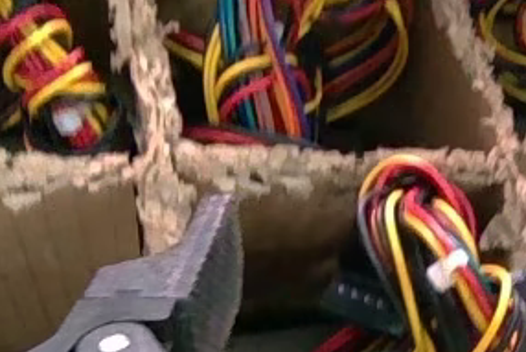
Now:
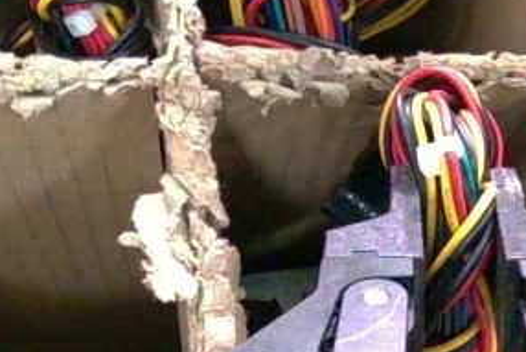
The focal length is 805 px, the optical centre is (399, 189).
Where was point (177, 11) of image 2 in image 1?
[157, 113]
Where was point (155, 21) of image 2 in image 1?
[136, 118]
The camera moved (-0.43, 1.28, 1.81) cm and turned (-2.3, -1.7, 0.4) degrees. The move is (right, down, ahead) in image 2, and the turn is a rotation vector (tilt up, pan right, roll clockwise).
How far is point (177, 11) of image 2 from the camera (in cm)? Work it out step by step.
Match in image 1: (157, 113)
Lens distortion: small
With the camera's turn undone = (157, 113) rotated by (2.3, 1.7, -0.4) degrees = (181, 83)
Disparity in y = 83 - 11 = 72 px
Pixels from centre = 83 - 189 = -106 px
Depth = (focal length * move down - pixels from centre * move ahead) / disparity = (805 * 1.28 - (-106) * 1.81) / 72 = (1030.4 - (-191.86)) / 72 = 1222.26 / 72 = 17.0 cm
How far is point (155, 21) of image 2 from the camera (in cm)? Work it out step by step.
Match in image 1: (136, 118)
Lens distortion: small
With the camera's turn undone = (136, 118) rotated by (2.3, 1.7, -0.4) degrees = (161, 88)
Disparity in y = 88 - 21 = 67 px
Pixels from centre = 88 - 189 = -101 px
Depth = (focal length * move down - pixels from centre * move ahead) / disparity = (805 * 1.28 - (-101) * 1.81) / 67 = (1030.4 - (-182.81)) / 67 = 1213.21 / 67 = 18.1 cm
